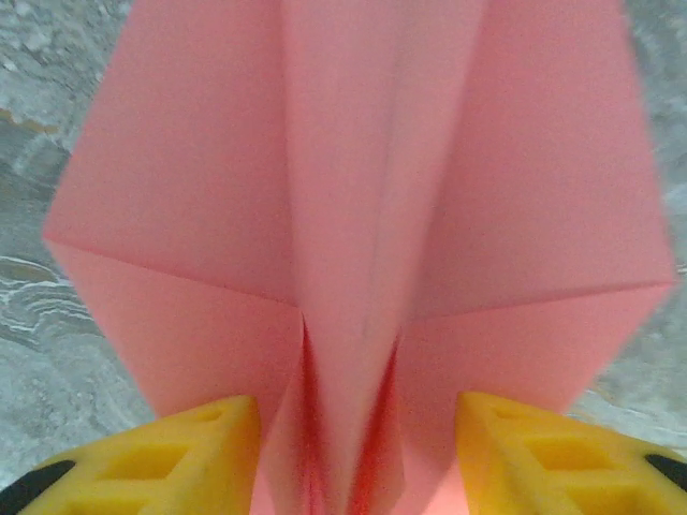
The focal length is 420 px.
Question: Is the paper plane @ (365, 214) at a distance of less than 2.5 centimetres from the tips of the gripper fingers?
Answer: No.

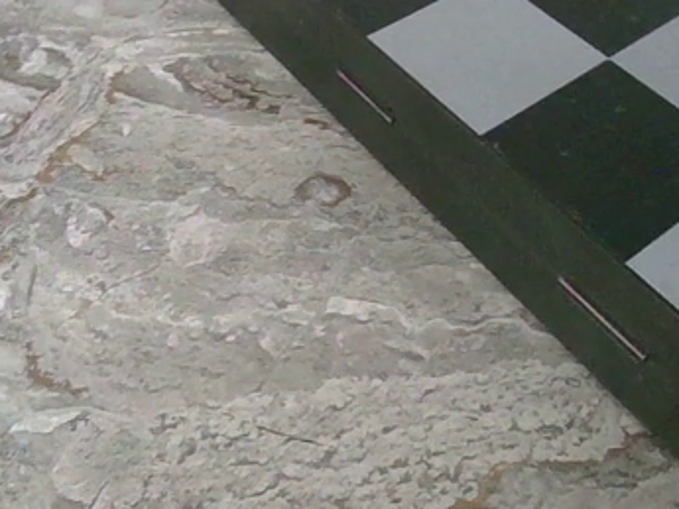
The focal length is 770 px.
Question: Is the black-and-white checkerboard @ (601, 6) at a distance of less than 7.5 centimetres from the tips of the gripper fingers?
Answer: No.

